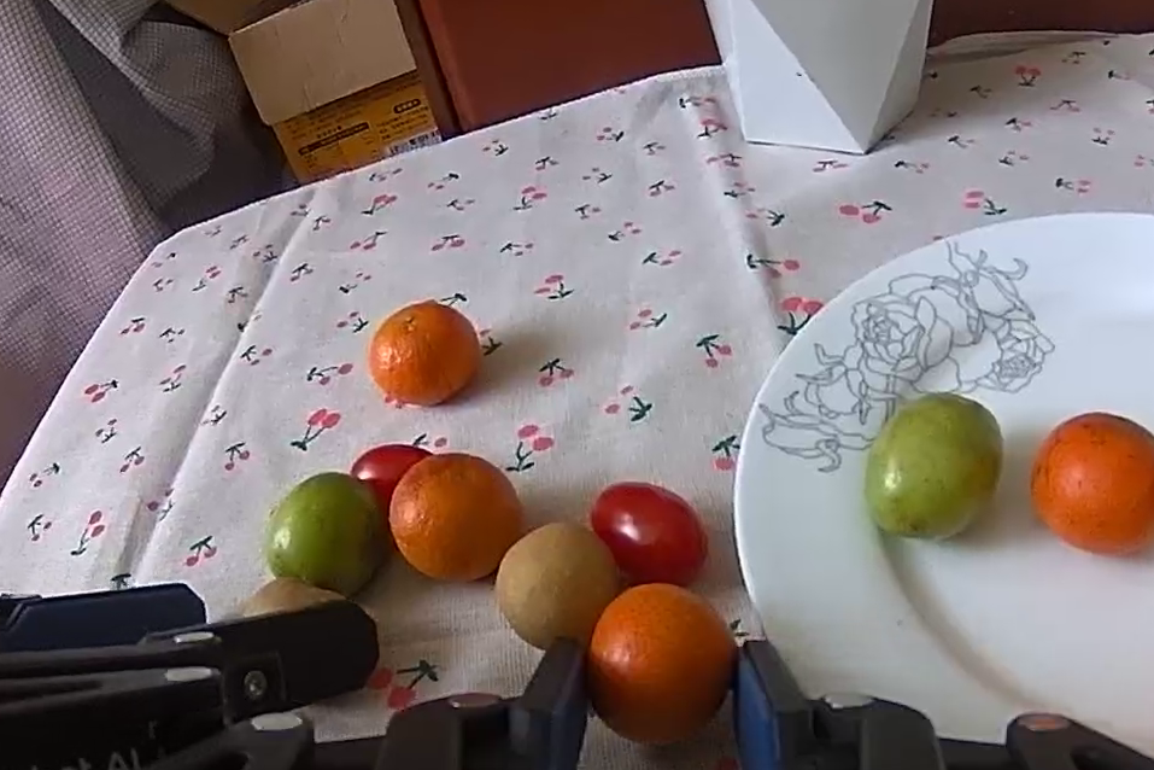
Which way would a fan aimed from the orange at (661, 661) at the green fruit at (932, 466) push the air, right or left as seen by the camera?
Right.
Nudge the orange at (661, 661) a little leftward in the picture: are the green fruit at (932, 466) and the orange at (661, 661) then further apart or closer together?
Further apart.
